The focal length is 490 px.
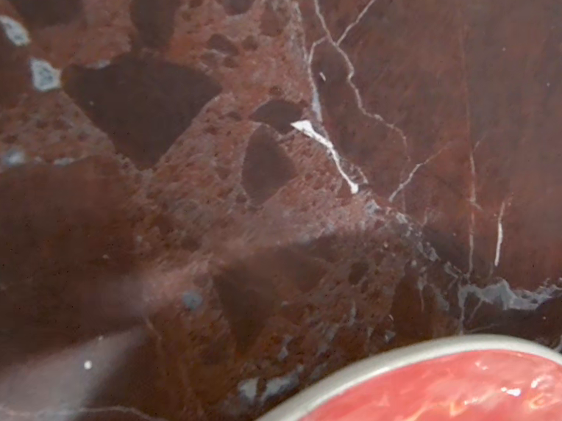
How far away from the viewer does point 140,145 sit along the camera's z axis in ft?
0.371

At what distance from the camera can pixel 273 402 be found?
141 millimetres

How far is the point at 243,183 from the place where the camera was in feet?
0.409

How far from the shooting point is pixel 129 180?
0.114 metres

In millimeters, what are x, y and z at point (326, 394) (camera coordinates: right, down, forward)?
(11, 41, 120)

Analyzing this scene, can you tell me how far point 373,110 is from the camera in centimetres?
13.6

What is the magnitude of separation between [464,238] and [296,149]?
0.219ft

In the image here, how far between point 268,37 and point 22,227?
6.9 centimetres

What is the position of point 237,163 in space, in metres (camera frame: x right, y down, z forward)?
(-0.011, -0.011, 0.123)

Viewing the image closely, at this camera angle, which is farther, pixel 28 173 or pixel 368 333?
pixel 368 333

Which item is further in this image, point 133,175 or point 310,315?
point 310,315

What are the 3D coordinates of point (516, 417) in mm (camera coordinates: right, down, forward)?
(73, 59, 154)

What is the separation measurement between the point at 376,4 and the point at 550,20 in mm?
67

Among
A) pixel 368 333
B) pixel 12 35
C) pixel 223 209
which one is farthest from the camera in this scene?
pixel 368 333

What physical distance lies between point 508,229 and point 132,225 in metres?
0.122

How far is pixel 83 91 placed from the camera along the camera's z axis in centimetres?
10.6

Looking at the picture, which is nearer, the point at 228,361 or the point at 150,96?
the point at 150,96

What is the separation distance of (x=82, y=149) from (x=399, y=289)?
0.097m

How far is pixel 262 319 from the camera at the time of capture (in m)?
0.135

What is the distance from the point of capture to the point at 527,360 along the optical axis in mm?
143

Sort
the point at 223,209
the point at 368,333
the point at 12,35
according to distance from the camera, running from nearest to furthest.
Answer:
the point at 12,35
the point at 223,209
the point at 368,333

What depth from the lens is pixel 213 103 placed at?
0.118 m
